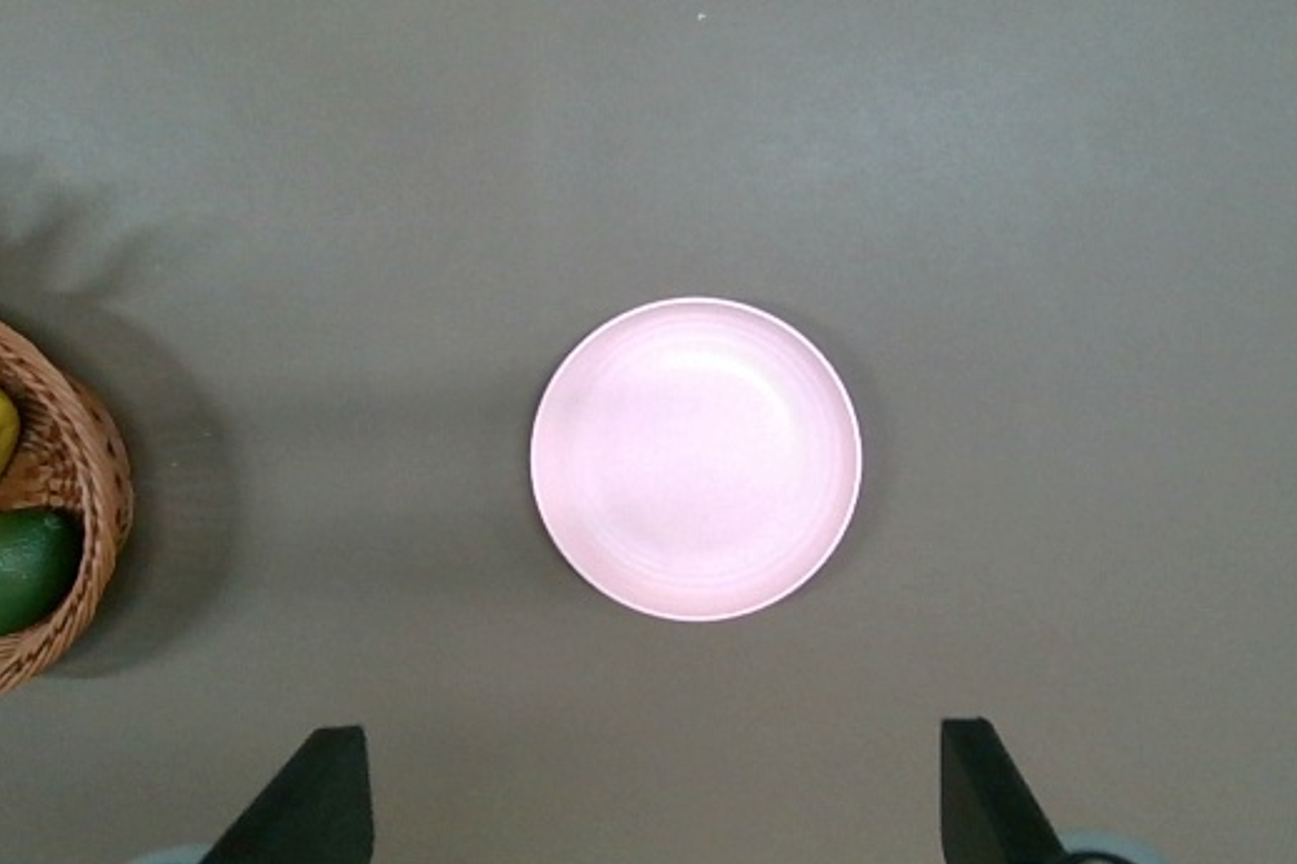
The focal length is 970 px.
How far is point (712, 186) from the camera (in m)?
0.575
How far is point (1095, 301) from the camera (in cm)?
58.4
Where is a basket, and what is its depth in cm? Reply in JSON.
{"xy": [71, 459], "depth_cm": 58.2}
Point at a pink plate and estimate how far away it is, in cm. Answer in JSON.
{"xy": [694, 447], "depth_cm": 58.9}
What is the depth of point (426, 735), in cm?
62.5
